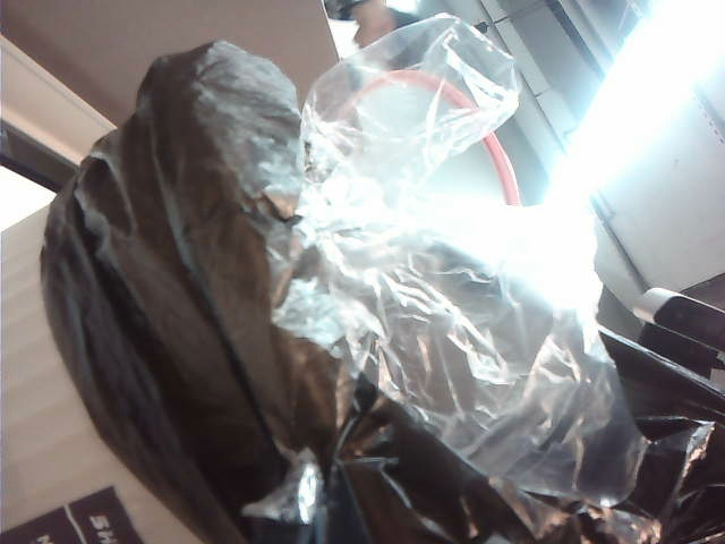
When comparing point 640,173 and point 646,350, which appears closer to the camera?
point 646,350

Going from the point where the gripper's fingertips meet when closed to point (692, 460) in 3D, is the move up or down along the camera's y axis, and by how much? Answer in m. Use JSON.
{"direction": "down", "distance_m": 0.056}

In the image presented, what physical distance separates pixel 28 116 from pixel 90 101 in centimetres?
8.8

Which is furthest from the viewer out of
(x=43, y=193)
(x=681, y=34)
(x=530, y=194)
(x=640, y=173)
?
(x=530, y=194)

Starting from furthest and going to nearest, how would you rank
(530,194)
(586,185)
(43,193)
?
(530,194) > (586,185) > (43,193)

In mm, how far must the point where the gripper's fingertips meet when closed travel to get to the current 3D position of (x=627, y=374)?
250

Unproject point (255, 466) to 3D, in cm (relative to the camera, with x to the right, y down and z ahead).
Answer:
(-2.4, 3.9, 10.5)

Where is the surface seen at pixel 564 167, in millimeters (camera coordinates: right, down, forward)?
(1676, -928, 4496)

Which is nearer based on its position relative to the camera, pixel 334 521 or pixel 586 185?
pixel 334 521

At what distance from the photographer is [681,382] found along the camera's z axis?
283 mm

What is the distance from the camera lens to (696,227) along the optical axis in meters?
3.155

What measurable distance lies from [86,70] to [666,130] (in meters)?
3.206

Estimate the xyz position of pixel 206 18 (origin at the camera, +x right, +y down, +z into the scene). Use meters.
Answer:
(-0.186, -0.286, 0.579)

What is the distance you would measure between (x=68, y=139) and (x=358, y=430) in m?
0.641

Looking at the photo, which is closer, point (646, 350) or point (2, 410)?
point (2, 410)

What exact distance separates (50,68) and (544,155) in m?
4.984

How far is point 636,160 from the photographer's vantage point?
3419 millimetres

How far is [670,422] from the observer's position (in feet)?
0.897

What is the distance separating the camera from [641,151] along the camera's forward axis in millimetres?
3316

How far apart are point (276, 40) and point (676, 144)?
299.9cm

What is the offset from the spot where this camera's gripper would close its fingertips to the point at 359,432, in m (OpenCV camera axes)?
(0.007, -0.005, 0.013)

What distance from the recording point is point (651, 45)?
2632mm

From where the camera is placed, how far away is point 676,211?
10.724ft

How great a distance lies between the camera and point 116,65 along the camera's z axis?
1.939 ft

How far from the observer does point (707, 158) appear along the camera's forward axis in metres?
2.771

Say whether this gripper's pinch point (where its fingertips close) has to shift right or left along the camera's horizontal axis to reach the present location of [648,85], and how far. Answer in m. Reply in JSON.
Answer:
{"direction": "right", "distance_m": 1.506}

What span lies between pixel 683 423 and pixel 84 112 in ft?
2.104
